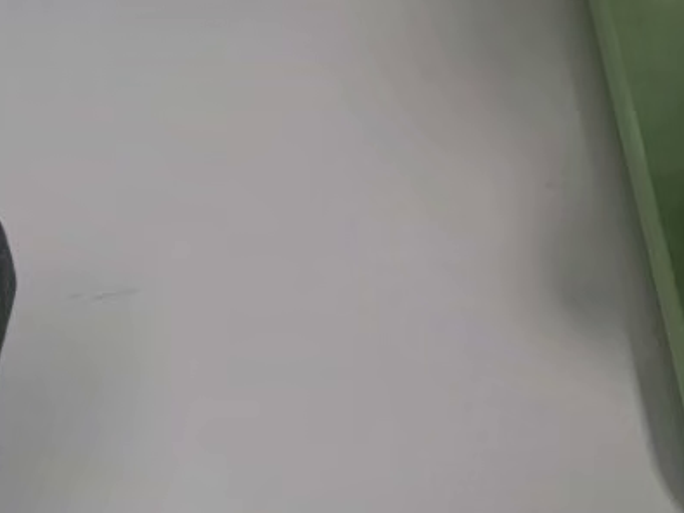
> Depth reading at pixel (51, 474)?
It's about 26.6 cm away.
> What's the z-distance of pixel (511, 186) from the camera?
32.1 cm from the camera.
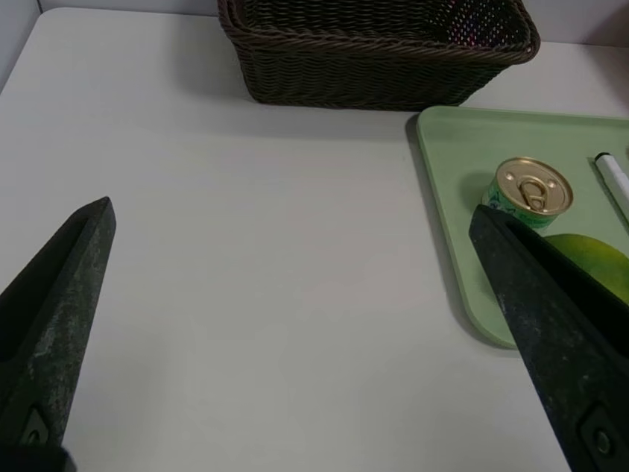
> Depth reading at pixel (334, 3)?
It's about 56.9 cm away.
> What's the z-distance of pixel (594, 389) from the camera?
8.7 cm from the camera.
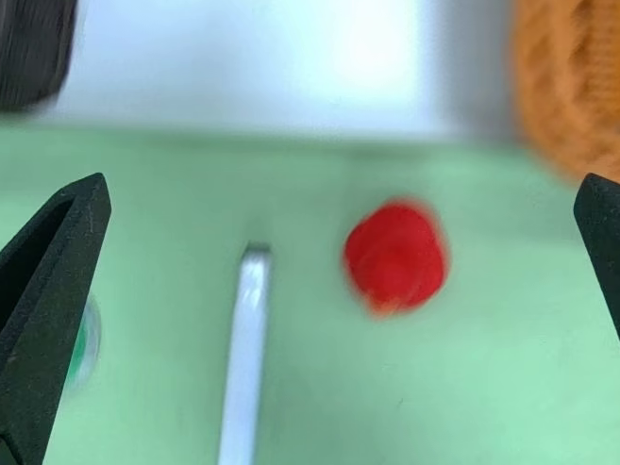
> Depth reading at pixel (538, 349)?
It's about 27.8 cm away.
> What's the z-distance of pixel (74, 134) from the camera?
33.1 cm from the camera.
